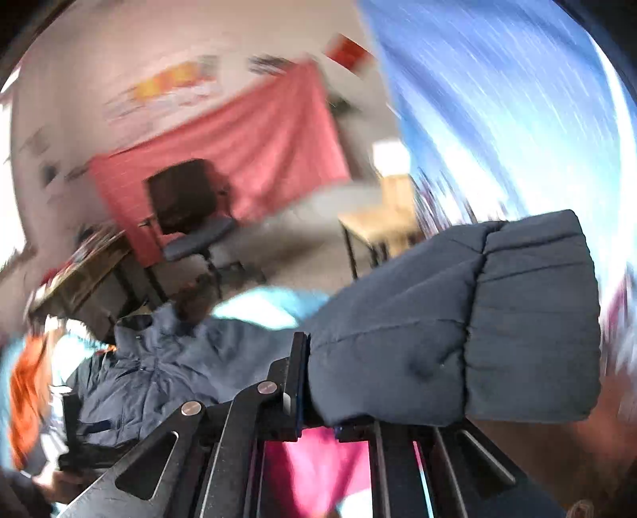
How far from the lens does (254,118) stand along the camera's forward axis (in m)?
1.46

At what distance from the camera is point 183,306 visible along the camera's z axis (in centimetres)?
151.2

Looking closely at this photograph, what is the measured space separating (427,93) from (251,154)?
4.444ft

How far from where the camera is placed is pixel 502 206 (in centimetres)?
44.0

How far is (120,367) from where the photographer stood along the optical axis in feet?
1.39

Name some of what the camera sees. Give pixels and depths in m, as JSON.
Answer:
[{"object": "jacket", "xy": [159, 378], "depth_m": 0.400}]

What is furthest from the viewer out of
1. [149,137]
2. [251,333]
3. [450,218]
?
[149,137]

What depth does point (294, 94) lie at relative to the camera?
1.46m

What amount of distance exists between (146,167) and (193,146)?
380 mm

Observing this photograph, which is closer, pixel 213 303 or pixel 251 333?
pixel 251 333

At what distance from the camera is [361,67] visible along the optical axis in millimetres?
1460

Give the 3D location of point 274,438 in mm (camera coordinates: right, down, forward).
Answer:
(-13, 50, 63)

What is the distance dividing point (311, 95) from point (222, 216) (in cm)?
114.1

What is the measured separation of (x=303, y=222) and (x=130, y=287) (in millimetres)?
1592

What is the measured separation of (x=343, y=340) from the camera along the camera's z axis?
8.0 cm

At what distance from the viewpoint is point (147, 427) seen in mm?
291

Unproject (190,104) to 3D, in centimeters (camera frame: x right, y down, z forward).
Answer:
(-90.9, -125.0, 129.9)

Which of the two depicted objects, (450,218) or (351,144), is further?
(351,144)
